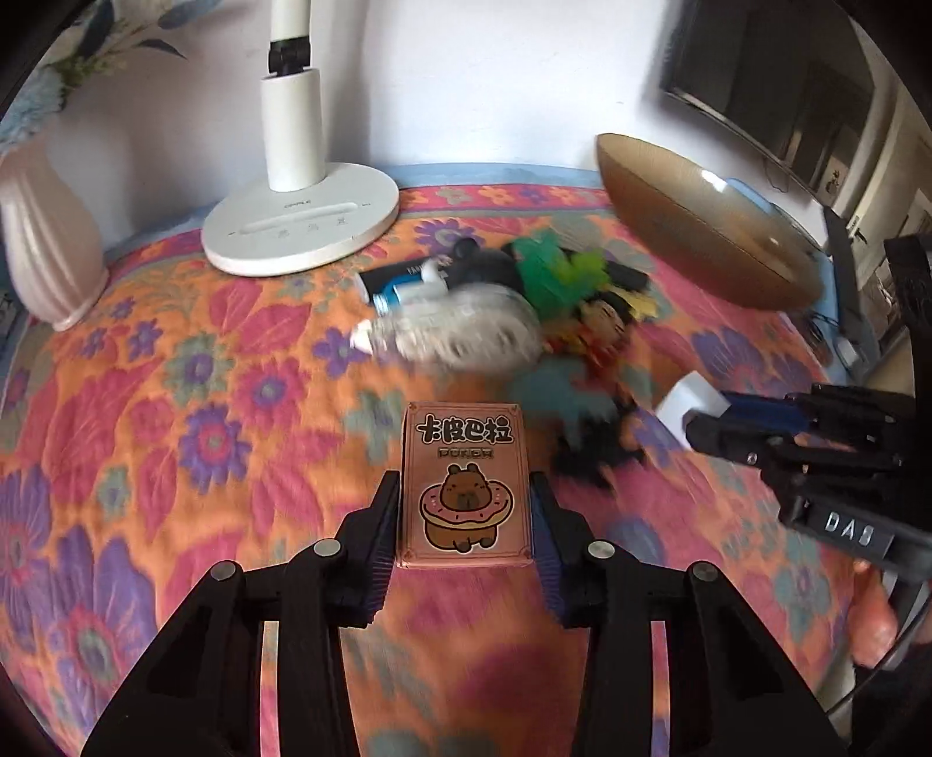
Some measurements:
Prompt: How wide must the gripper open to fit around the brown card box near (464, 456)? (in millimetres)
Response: 39 millimetres

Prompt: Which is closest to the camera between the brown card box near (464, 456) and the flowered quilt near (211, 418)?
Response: The brown card box

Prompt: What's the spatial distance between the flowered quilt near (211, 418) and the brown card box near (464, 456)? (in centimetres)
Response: 12 centimetres

